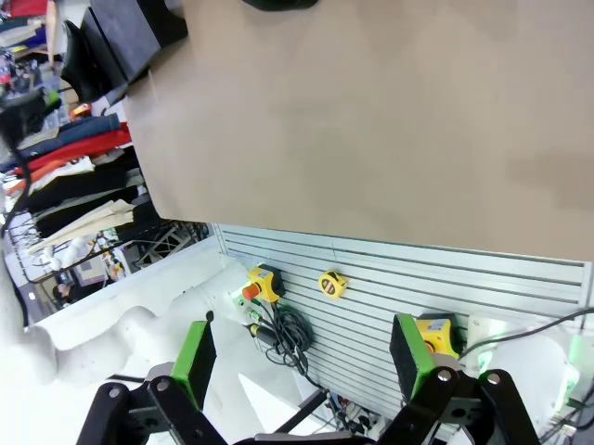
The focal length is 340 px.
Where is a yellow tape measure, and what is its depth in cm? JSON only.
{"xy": [332, 285], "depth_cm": 71.2}
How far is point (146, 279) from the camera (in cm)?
184.9
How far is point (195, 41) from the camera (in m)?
0.52
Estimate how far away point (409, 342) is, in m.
0.12
